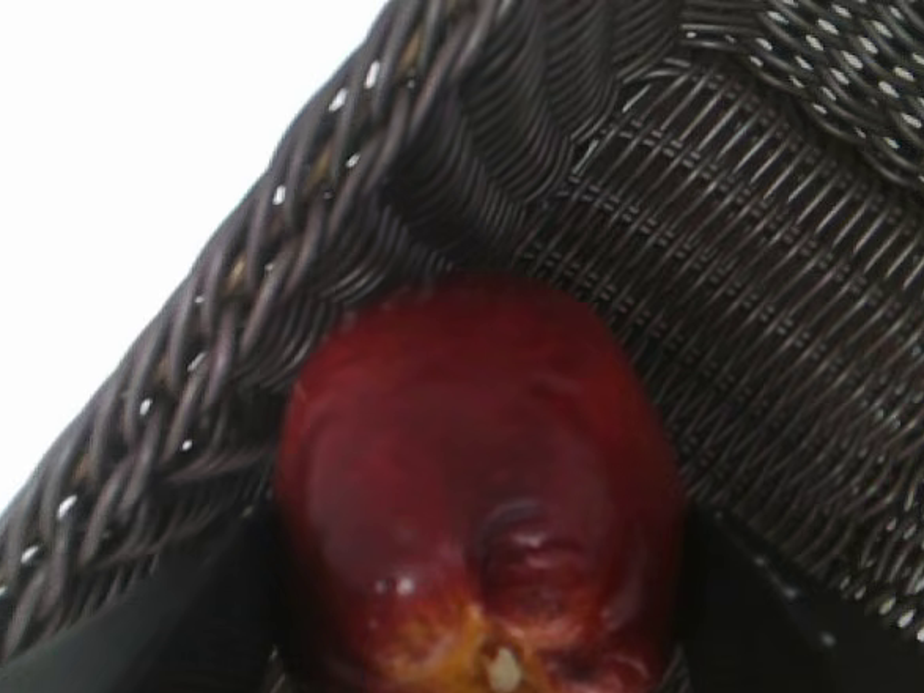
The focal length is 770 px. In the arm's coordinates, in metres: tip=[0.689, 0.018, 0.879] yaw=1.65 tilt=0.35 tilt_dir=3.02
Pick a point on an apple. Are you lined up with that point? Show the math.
Apple: at (477, 489)
Going straight down, the gripper lands at: (476, 556)
Error right in the image ≈ -0.003 m
Error up in the image ≈ 0.015 m
Image right, in the arm's axes = (cos(yaw), sin(yaw)) = (cos(1.65), sin(1.65)) = (-0.079, 0.997)
Image up, in the arm's axes = (-sin(yaw), cos(yaw)) = (-0.997, -0.079)
Move = error right × image right + error up × image up = -0.003 × (-0.079, 0.997) + 0.015 × (-0.997, -0.079) = (-0.015, -0.004) m
New position = tip + move = (0.689, 0.018) + (-0.015, -0.004) = (0.674, 0.014) m
Length of the move = √((-0.015)² + (-0.004)²) = 0.016 m
Lined up (within 0.02 m)? 0.016 < 0.02, so yes
